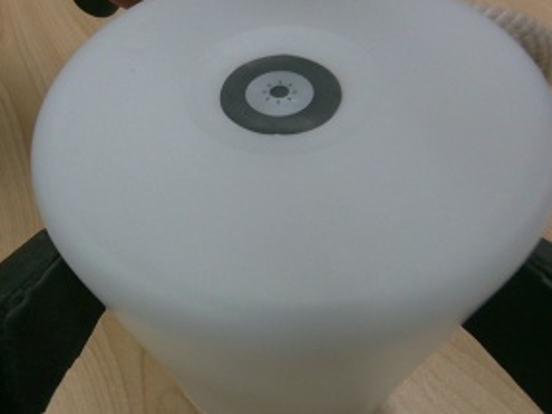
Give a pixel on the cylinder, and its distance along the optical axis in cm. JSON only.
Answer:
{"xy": [288, 217], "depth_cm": 5.5}

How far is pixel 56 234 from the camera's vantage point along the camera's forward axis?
5.8 cm

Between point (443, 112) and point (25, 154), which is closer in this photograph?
point (443, 112)

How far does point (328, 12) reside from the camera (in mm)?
76

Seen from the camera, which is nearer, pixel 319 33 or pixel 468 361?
pixel 319 33

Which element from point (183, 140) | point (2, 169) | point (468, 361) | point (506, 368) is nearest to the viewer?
point (183, 140)

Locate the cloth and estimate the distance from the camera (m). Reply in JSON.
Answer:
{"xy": [524, 27], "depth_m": 0.135}

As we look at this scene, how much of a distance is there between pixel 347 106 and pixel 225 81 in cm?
2.0

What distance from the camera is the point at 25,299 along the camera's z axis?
6.1cm

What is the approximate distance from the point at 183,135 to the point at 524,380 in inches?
2.94

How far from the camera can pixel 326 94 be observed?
65 millimetres

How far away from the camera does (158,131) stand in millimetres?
62

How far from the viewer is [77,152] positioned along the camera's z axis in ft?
0.200

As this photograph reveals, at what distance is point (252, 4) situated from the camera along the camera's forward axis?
0.077 meters

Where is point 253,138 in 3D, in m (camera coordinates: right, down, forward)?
(-0.003, -0.010, 0.061)

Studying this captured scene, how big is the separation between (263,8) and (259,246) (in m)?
0.048

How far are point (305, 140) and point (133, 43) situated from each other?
3.8 centimetres

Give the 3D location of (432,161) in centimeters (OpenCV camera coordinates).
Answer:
(2.1, -0.6, 5.9)

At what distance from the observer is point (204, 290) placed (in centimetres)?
5.0

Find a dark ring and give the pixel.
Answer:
[278, 94]
